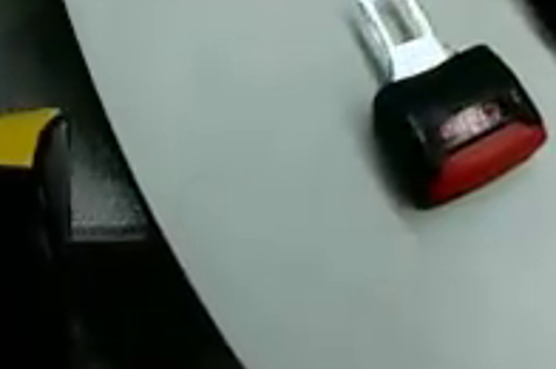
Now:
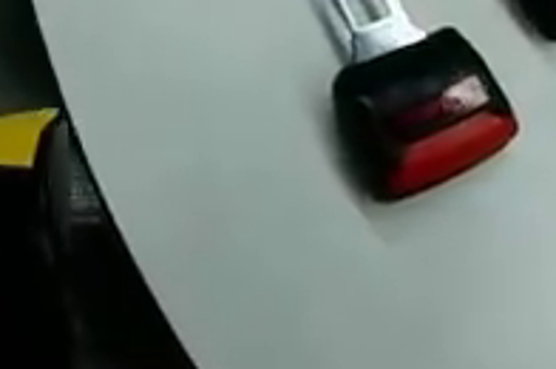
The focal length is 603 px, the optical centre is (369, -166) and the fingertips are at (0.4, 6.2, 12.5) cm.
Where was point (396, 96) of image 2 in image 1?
[433, 111]
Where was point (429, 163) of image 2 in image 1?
[466, 171]
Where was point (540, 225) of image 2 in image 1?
out of view
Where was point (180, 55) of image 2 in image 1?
[223, 78]
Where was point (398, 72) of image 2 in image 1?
[434, 88]
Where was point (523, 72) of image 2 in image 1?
[548, 85]
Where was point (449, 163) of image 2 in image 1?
[484, 171]
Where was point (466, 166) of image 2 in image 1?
[499, 173]
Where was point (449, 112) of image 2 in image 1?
[483, 123]
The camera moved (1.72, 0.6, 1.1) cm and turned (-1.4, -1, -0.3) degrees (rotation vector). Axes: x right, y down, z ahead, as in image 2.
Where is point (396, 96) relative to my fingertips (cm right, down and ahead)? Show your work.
Same point in image 1: (433, 111)
Lens distortion: too large to triangulate
Estimated depth ≈ 17.7 cm
Right of the camera ≈ 0.8 cm
Down from the camera ≈ 8.3 cm
Offset = (right, down, depth) - fingertips = (0.8, 8.3, 17.7) - (0.4, 6.2, 12.5) = (0.4, 2.1, 5.2) cm
Would closing now pinch that exact spot? no
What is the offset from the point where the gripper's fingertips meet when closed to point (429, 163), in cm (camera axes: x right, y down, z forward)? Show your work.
Same point in image 1: (466, 171)
Lens distortion: too large to triangulate
Estimated depth ≈ 16.7 cm
Right of the camera ≈ 1.9 cm
Down from the camera ≈ 10.2 cm
Offset = (right, down, depth) - fingertips = (1.9, 10.2, 16.7) - (0.4, 6.2, 12.5) = (1.5, 4.0, 4.2) cm
Would closing now pinch that exact spot? no
